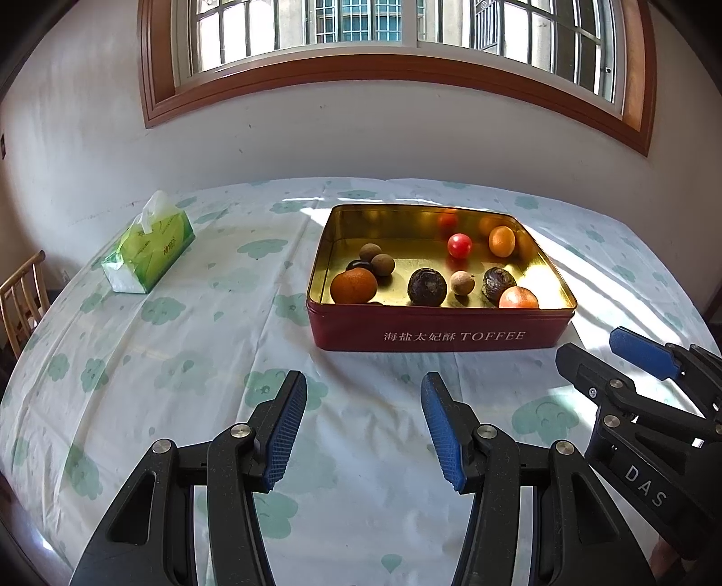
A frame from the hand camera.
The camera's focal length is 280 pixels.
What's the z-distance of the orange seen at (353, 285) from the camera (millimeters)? 236 mm
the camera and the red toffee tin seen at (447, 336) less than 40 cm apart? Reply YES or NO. YES
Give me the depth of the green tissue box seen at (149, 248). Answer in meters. 0.282 m
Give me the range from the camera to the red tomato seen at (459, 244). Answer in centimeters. 30.4 cm
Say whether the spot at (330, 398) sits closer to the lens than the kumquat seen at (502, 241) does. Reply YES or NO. YES
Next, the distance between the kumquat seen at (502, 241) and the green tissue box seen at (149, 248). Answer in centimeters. 45.4 cm
